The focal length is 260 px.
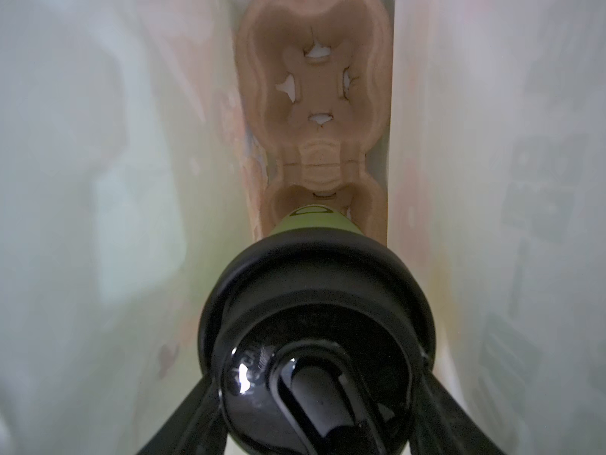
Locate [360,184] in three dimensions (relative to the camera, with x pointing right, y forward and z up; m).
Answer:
(0.047, 0.201, 0.032)

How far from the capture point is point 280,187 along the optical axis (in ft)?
0.691

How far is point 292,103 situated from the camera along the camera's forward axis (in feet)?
0.674

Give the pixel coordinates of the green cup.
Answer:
(313, 222)

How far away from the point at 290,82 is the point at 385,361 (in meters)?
0.195

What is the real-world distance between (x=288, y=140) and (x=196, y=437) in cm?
17.6

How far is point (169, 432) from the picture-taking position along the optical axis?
0.197 feet

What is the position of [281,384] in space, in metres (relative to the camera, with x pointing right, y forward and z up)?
(-0.006, 0.076, -0.043)

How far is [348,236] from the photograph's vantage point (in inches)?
3.28

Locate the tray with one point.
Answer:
[313,91]

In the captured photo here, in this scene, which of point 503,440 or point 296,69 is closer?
point 503,440

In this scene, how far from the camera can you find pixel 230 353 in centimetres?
7.3

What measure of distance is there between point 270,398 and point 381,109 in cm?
18.3

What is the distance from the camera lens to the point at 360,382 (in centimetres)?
7.5

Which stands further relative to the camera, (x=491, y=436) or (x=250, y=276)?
(x=491, y=436)

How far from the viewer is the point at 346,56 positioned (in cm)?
18.8

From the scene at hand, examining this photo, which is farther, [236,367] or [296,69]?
[296,69]

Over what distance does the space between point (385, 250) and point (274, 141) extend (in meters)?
0.141

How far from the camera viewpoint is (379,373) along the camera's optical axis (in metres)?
0.076
